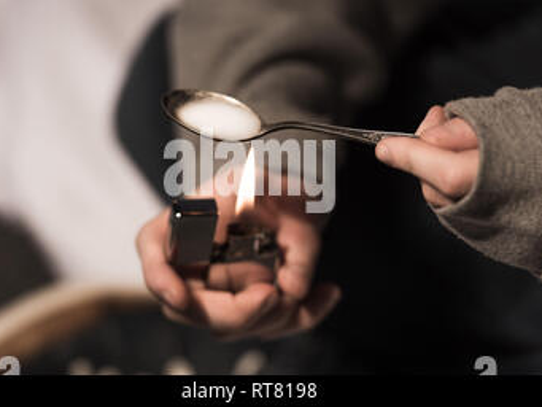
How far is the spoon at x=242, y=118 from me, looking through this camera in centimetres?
44.0
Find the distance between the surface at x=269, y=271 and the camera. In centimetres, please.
47.2
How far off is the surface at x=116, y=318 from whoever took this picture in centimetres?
64.5
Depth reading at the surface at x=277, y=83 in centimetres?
51.2
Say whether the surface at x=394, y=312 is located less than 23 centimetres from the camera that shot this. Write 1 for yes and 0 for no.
0
